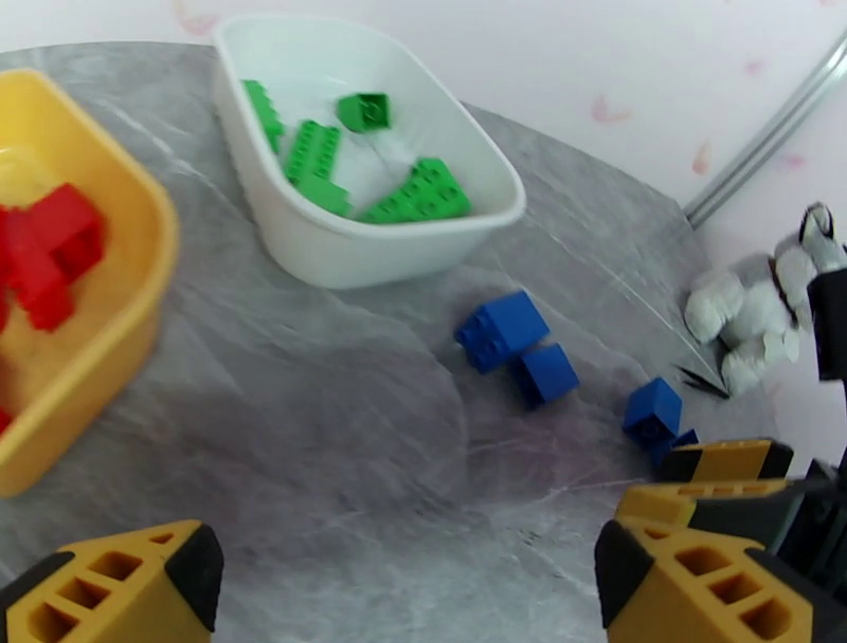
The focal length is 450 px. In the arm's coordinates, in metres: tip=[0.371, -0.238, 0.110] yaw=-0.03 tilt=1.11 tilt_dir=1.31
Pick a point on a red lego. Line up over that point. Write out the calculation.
Red lego: at (66, 222)
Going straight down, the gripper lands at: (316, 565)
Offset right in the picture ≈ -0.151 m
Offset up in the picture ≈ 0.121 m
Picture right, in the arm's axes = (cos(yaw), sin(yaw)) = (cos(-0.03), sin(-0.03)) = (1.000, -0.030)
Picture up, in the arm's axes = (-sin(yaw), cos(yaw)) = (0.030, 1.000)
Move = offset right · picture right + offset up · picture up = -0.151 · (1.000, -0.030) + 0.121 · (0.030, 1.000) = (-0.147, 0.126) m
Target = tip + move = (0.371, -0.238) + (-0.147, 0.126) = (0.224, -0.112) m
Distance to move = √((-0.147)² + 0.126²) = 0.194 m
Lined up before moving (within 0.02 m)? 0.194 ≥ 0.02, so no
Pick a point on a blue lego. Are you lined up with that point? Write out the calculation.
Blue lego: at (507, 325)
Going straight down, the gripper lands at: (316, 565)
Offset right in the picture ≈ 0.087 m
Offset up in the picture ≈ 0.128 m
Picture right, in the arm's axes = (cos(yaw), sin(yaw)) = (cos(-0.03), sin(-0.03)) = (1.000, -0.030)
Picture up, in the arm's axes = (-sin(yaw), cos(yaw)) = (0.030, 1.000)
Move = offset right · picture right + offset up · picture up = 0.087 · (1.000, -0.030) + 0.128 · (0.030, 1.000) = (0.091, 0.125) m
Target = tip + move = (0.371, -0.238) + (0.091, 0.125) = (0.462, -0.113) m
Distance to move = √(0.091² + 0.125²) = 0.155 m
Lined up (within 0.02 m)? 0.155 ≥ 0.02, so no
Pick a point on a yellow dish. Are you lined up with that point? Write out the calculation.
Yellow dish: at (80, 385)
Going straight down, the gripper lands at: (316, 565)
Offset right in the picture ≈ -0.097 m
Offset up in the picture ≈ 0.037 m
Picture right, in the arm's axes = (cos(yaw), sin(yaw)) = (cos(-0.03), sin(-0.03)) = (1.000, -0.030)
Picture up, in the arm's axes = (-sin(yaw), cos(yaw)) = (0.030, 1.000)
Move = offset right · picture right + offset up · picture up = -0.097 · (1.000, -0.030) + 0.037 · (0.030, 1.000) = (-0.096, 0.040) m
Target = tip + move = (0.371, -0.238) + (-0.096, 0.040) = (0.275, -0.198) m
Distance to move = √((-0.096)² + 0.040²) = 0.104 m
Lined up (within 0.02 m)? 0.104 ≥ 0.02, so no
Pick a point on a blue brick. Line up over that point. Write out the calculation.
Blue brick: at (654, 409)
Going straight down, the gripper lands at: (316, 565)
Offset right in the picture ≈ 0.212 m
Offset up in the picture ≈ 0.093 m
Picture right, in the arm's axes = (cos(yaw), sin(yaw)) = (cos(-0.03), sin(-0.03)) = (1.000, -0.030)
Picture up, in the arm's axes = (-sin(yaw), cos(yaw)) = (0.030, 1.000)
Move = offset right · picture right + offset up · picture up = 0.212 · (1.000, -0.030) + 0.093 · (0.030, 1.000) = (0.215, 0.087) m
Target = tip + move = (0.371, -0.238) + (0.215, 0.087) = (0.586, -0.151) m
Distance to move = √(0.215² + 0.087²) = 0.232 m
Lined up before moving (within 0.02 m)? 0.232 ≥ 0.02, so no
